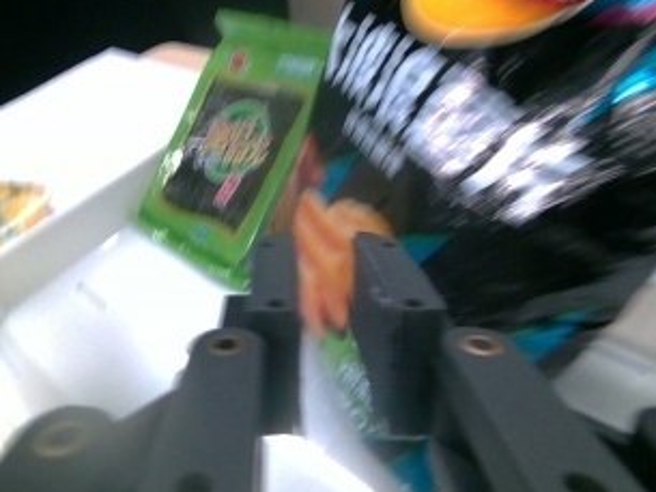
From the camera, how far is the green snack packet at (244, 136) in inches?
Maybe 10.9 inches.
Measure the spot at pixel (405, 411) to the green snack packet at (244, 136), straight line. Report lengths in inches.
Looks like 9.1 inches.
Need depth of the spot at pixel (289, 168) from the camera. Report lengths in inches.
Around 9.9 inches.
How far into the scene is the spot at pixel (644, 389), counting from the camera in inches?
It's 7.6 inches away.
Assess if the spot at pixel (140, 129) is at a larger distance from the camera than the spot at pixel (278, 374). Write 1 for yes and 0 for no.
1
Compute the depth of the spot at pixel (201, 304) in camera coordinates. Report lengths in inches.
9.9 inches.
